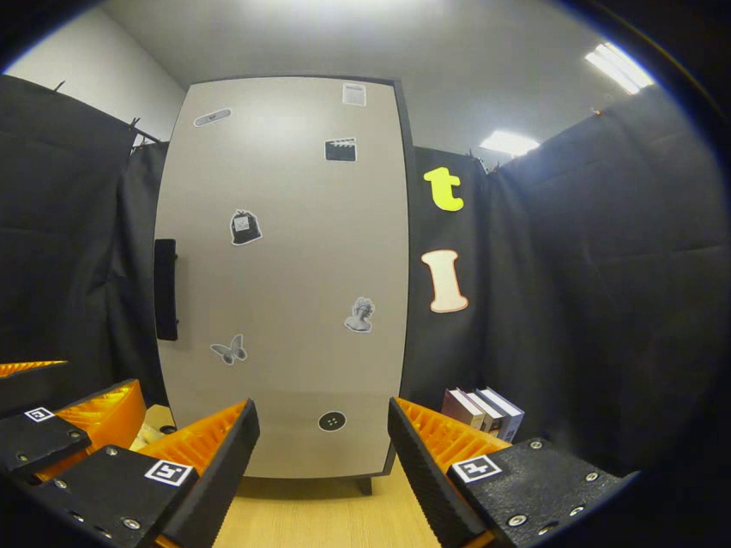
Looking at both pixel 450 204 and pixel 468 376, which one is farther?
pixel 450 204

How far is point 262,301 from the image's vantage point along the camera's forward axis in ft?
1.127

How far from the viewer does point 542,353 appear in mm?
711

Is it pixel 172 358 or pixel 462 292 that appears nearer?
pixel 172 358

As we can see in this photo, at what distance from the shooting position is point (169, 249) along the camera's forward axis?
296 mm

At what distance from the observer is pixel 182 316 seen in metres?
0.326

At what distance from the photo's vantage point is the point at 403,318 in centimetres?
36.2

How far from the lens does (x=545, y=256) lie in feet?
2.462

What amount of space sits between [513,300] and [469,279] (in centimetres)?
25.4

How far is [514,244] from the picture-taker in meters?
0.908

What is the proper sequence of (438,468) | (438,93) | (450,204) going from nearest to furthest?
1. (438,468)
2. (450,204)
3. (438,93)

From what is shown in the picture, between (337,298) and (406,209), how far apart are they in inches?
6.39

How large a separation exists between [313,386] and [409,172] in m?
0.365

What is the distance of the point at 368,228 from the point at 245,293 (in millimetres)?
191

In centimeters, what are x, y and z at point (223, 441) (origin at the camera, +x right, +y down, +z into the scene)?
(-5.6, 8.0, 8.3)

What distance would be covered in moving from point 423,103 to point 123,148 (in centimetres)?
202.9

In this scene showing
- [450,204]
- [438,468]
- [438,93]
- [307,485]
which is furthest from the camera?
[438,93]

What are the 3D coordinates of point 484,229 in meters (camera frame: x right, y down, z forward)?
(0.514, -0.214, 1.088)

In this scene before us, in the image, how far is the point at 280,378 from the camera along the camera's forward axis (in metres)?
0.347

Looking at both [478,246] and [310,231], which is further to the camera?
[478,246]

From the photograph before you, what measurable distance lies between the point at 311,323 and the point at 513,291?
80.4 cm

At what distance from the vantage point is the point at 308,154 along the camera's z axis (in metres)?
0.346

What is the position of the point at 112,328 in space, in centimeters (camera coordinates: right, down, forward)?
(-98.9, 24.3, 72.3)
